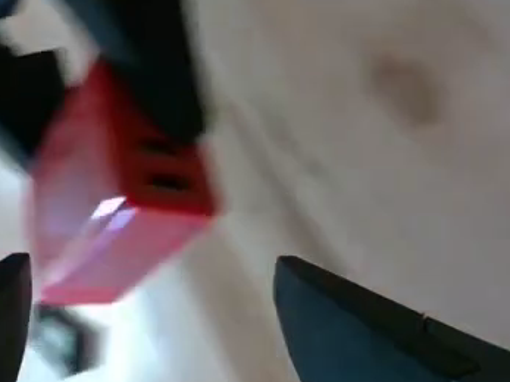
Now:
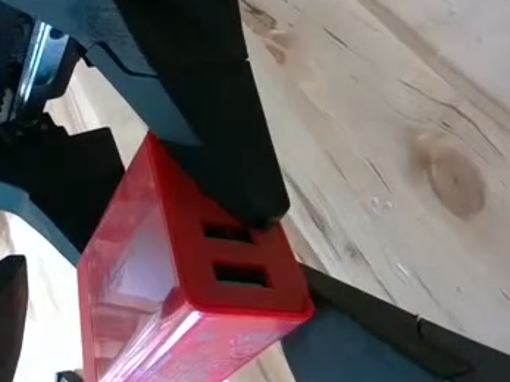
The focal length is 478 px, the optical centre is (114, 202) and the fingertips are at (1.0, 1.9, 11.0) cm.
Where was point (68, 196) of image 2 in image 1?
[22, 111]
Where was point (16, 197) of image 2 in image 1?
out of view
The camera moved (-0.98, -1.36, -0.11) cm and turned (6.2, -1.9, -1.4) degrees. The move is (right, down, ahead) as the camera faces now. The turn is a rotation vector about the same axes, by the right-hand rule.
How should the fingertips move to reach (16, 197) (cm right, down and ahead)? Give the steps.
In image 1: out of view, so can't triangulate
Depth ≈ 16.1 cm
Right of the camera = (x - centre x) * depth / focal length = (16 - 114) * 16.1 / 478 = -3.3 cm
Down from the camera = (y - centre y) * depth / focal length = (197 - 202) * 16.1 / 478 = -0.2 cm
Offset = (right, down, depth) - fingertips = (-3.3, -0.2, 16.1) - (1.0, 1.9, 11.0) = (-4.3, -2.1, 5.1) cm
Between the fingers? no
